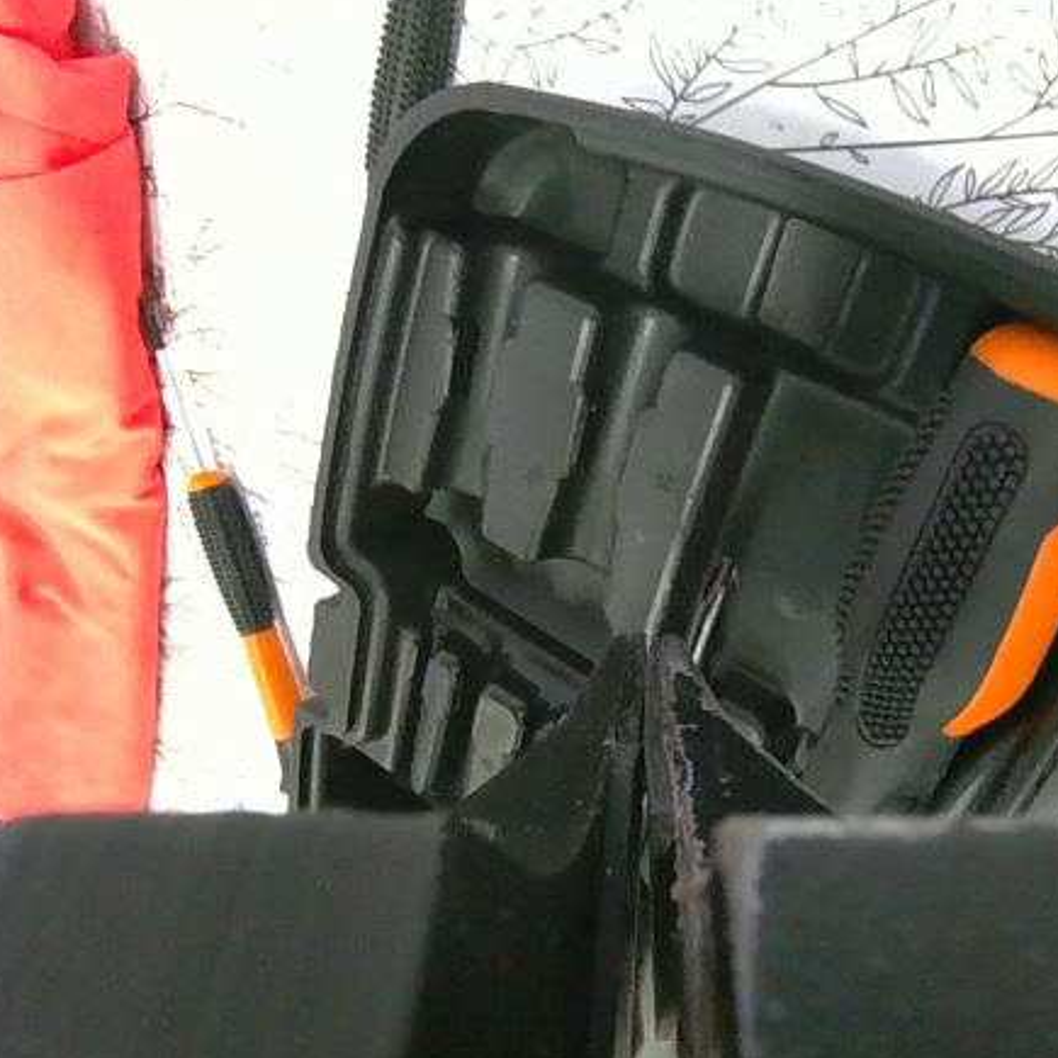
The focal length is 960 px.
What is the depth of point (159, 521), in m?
0.283
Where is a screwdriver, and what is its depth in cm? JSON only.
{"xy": [988, 511], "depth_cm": 12.3}
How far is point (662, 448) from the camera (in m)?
0.157
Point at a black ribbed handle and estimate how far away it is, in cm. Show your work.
Location: (419, 40)
Opposite edges: (378, 56), (454, 71)
Size in pixels = √((454 - 378)² + (71 - 56)²) = 77 px
Physical size ≈ 1.4 cm
Depth = focal length × physical size / size in pixels = 960 × 1.4 / 77 = 17.5 cm
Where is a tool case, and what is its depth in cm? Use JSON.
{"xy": [648, 353], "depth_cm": 15.7}
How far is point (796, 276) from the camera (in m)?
0.152
